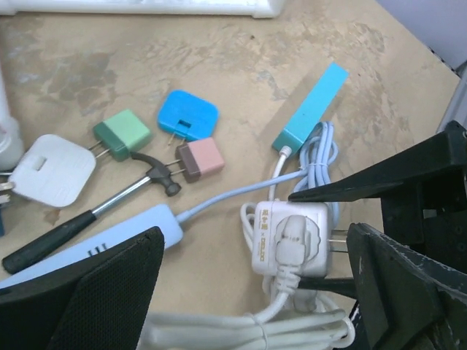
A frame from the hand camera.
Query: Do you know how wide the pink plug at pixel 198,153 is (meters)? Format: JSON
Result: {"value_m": 0.04}
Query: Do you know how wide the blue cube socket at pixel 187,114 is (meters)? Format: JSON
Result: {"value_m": 0.06}
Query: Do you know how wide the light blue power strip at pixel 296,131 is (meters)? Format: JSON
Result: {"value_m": 0.03}
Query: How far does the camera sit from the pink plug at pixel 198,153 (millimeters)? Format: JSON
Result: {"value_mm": 354}
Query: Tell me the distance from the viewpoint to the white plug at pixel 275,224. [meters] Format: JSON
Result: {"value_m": 0.23}
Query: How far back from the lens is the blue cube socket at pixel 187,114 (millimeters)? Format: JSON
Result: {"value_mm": 376}
